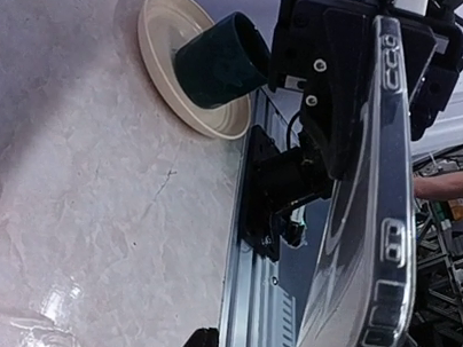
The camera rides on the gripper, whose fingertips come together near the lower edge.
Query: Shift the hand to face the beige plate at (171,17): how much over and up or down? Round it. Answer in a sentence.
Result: To center the beige plate at (171,17) on the tool axis, the gripper moves 0.14 m to the left and 0.02 m up.
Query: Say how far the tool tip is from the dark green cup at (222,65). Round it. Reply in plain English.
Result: Straight-line range from the fingertips to the dark green cup at (222,65): 0.35 m.
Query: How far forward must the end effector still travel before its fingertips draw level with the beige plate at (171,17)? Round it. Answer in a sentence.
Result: The beige plate at (171,17) lies ahead of the gripper tips, along the gripper axis, by 0.41 m.
